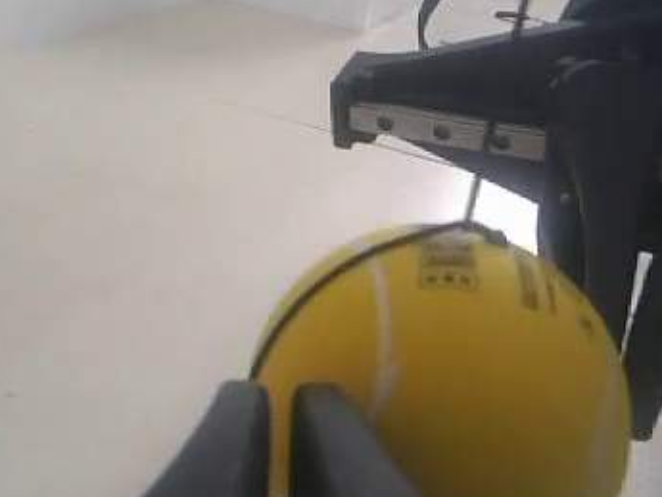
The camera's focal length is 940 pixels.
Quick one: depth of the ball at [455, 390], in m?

0.131 meters

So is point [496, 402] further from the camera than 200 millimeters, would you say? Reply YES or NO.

NO

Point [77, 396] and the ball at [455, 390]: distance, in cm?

37.8 centimeters

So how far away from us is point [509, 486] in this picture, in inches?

5.2 inches

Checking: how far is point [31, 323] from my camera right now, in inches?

20.7 inches

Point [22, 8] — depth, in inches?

36.8 inches

